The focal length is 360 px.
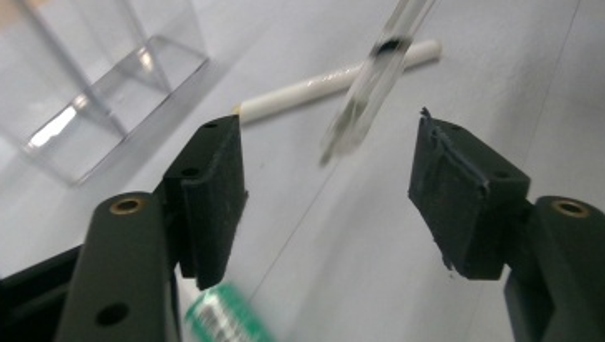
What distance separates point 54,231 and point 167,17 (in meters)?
0.14

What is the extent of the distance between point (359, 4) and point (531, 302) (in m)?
0.27

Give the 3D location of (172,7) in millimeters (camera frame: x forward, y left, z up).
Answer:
(213, 76, 96)

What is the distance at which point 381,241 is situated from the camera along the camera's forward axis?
18.2 centimetres

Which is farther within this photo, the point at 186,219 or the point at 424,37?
the point at 424,37

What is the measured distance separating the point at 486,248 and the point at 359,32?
0.22m

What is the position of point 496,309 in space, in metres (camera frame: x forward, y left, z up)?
(0.161, -0.088, -0.063)

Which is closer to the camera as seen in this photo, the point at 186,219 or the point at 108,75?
the point at 186,219

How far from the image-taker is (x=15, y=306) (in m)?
0.07

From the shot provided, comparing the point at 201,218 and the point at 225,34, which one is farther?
the point at 225,34

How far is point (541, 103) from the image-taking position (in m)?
0.23

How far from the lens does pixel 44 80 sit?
0.547ft

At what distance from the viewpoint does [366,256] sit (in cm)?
17.8

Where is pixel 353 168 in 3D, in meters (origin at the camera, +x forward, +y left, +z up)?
(0.206, -0.029, 0.001)

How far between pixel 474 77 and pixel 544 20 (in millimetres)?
87

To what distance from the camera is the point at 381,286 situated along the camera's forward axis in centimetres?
17.0

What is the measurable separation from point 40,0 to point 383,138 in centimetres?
17.8

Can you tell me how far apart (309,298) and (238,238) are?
0.157ft

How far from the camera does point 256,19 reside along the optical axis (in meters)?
0.29

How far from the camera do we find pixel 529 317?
7.0 cm

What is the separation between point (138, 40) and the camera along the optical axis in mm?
202

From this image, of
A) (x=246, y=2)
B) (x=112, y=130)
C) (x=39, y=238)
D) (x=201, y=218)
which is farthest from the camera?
(x=246, y=2)

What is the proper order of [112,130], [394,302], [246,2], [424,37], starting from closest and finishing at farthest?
[394,302] < [112,130] < [424,37] < [246,2]
